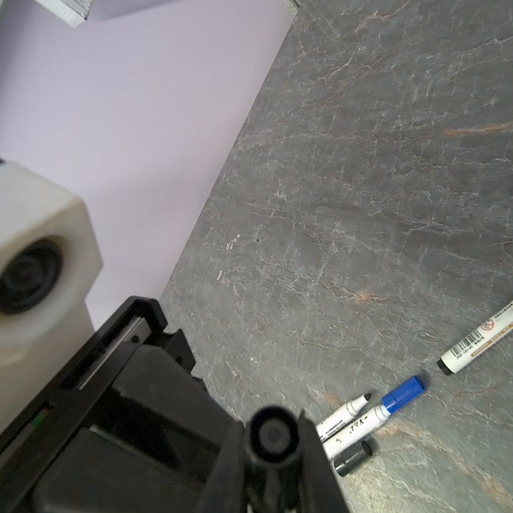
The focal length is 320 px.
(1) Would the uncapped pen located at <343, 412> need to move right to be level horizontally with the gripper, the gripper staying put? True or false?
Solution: False.
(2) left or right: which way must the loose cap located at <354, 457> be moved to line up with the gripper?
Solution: Left.
